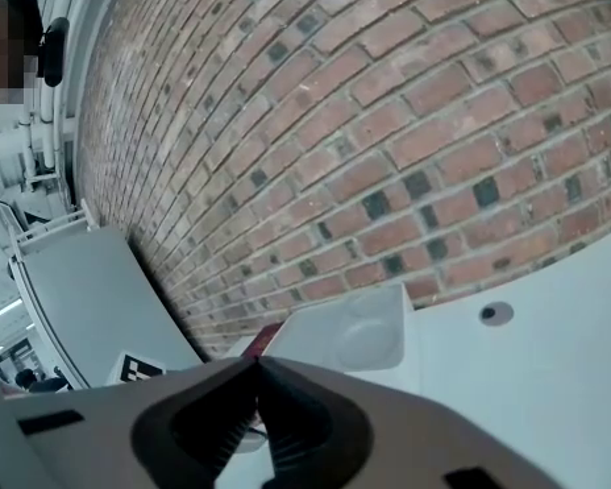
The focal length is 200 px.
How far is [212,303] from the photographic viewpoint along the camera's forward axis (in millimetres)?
687

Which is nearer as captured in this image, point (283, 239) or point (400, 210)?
point (400, 210)

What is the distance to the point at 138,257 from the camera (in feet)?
2.854

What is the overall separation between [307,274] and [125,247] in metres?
0.896

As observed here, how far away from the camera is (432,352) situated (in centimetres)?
29.3

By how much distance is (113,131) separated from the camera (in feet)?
1.896

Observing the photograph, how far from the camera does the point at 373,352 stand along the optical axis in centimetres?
24.0

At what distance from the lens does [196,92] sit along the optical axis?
0.391 metres

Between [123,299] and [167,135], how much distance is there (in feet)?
2.380

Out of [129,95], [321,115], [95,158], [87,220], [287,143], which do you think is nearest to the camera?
[321,115]

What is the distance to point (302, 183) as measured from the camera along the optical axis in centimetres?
39.5

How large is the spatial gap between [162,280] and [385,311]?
989mm

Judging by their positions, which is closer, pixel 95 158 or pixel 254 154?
pixel 254 154

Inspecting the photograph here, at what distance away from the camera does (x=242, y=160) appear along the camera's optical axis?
42.1 cm

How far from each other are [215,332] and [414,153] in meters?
0.918

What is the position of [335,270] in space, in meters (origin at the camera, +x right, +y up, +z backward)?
(0.066, -0.057, -0.437)

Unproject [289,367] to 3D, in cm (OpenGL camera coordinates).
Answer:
(-0.6, -6.0, -8.8)

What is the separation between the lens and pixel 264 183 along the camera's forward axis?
0.425 meters

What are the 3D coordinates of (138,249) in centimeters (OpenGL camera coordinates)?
(-88.7, -1.8, -83.0)

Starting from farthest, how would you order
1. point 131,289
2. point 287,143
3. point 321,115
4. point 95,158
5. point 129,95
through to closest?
point 95,158 → point 131,289 → point 129,95 → point 287,143 → point 321,115

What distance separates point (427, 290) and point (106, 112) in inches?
55.33

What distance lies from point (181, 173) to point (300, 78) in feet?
1.401

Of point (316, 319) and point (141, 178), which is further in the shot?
point (141, 178)
